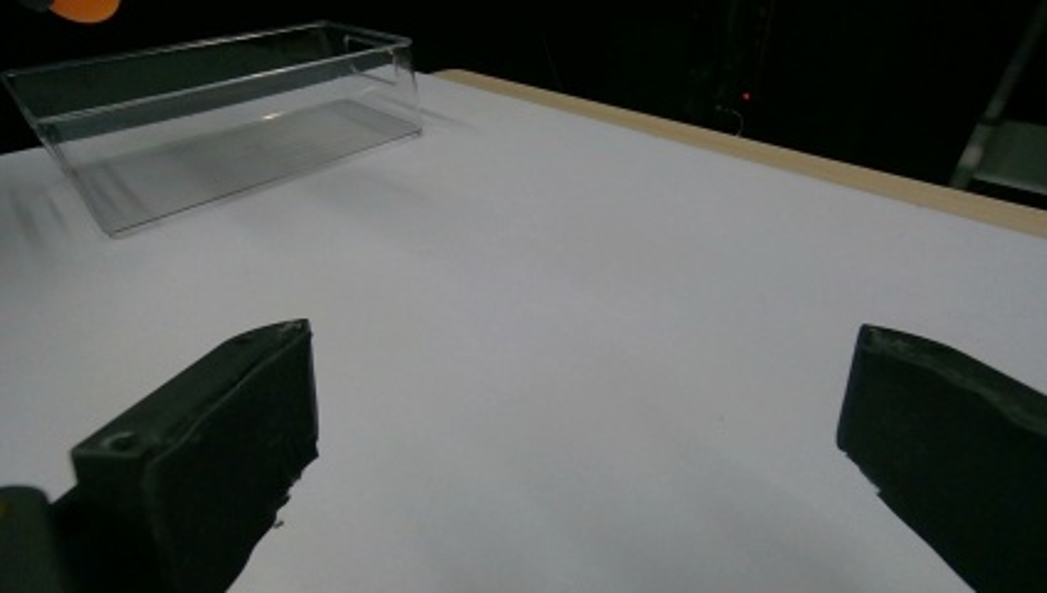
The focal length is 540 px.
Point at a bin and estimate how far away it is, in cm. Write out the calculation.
Location: (223, 117)
Opposite edges: (53, 154), (416, 95)
Size in the image = √((416 - 53)² + (154 - 95)²) = 368 px
True size ≈ 25.0 cm
Distance from the camera = focal length · true size / size in the image = 540 · 25.0 / 368 = 36.7 cm
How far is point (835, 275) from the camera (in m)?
0.28
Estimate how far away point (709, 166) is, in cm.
40.1
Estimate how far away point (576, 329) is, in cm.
25.8
